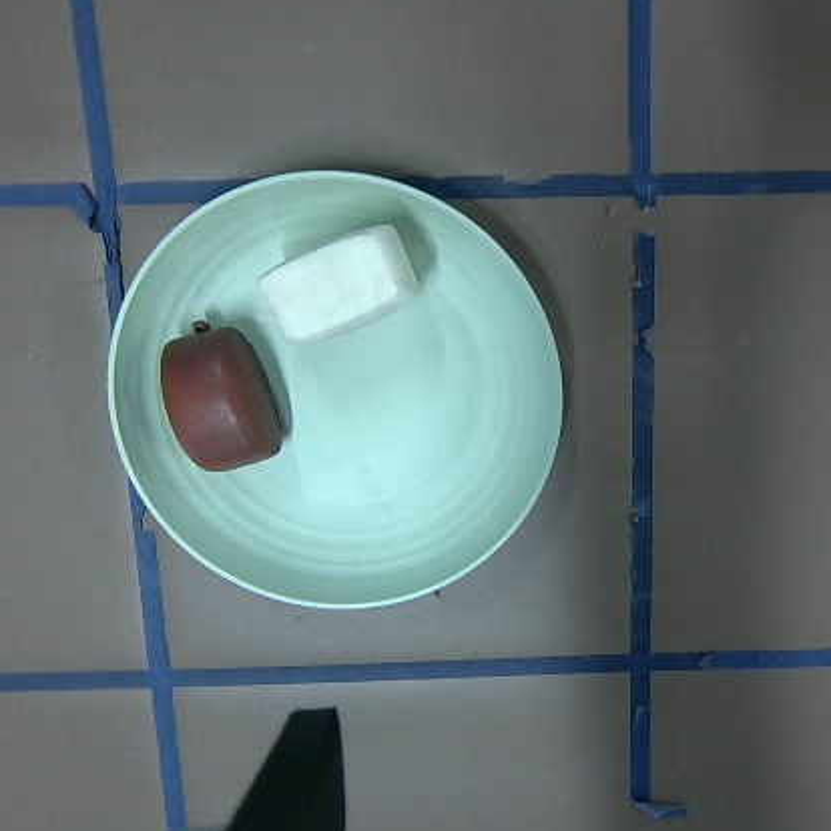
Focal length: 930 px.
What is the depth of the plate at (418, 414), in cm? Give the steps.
Physical span ≈ 19.9 cm
Opposite edges: (109, 390), (561, 390)
Apparent span = 561 − 109 = 452 px
Depth = focal length × physical span / apparent span = 930 × 19.9 / 452 = 40.9 cm
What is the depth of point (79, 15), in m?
0.401
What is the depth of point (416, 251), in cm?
42.3
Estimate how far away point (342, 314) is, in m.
0.388
